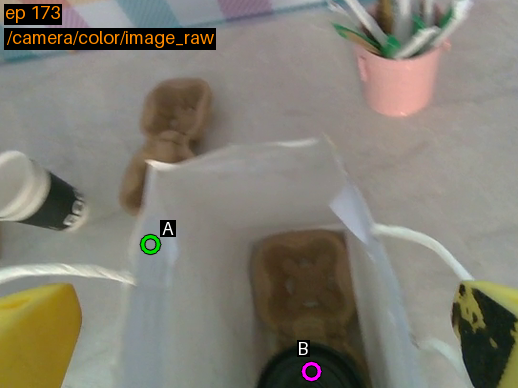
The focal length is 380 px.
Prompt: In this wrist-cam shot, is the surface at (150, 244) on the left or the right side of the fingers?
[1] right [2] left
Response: 2

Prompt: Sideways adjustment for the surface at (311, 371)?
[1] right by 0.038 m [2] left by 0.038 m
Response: 1

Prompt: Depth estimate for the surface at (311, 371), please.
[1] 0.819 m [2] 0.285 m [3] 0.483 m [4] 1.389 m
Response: 2

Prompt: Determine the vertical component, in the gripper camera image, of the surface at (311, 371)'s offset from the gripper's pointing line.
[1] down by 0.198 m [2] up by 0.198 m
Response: 1

